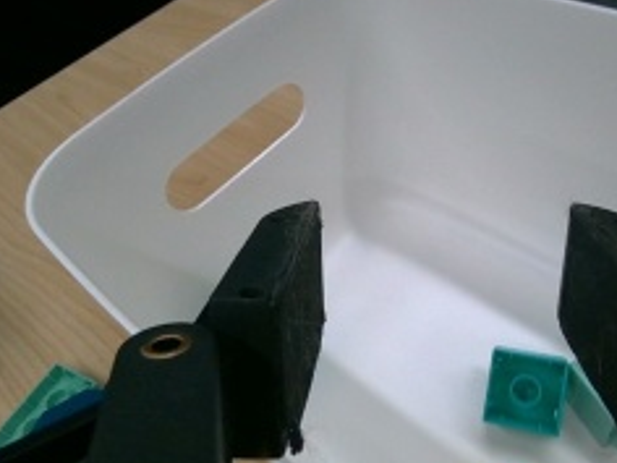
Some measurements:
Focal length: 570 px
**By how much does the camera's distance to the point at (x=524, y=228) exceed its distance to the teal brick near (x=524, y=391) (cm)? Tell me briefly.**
About 5.6cm further away.

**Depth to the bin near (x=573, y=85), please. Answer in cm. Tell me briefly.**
21.5cm or so.

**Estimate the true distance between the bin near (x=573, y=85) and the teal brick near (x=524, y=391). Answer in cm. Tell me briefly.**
Around 13.2cm, point to point.

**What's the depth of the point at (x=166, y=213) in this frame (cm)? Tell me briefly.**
25.4cm from the camera.

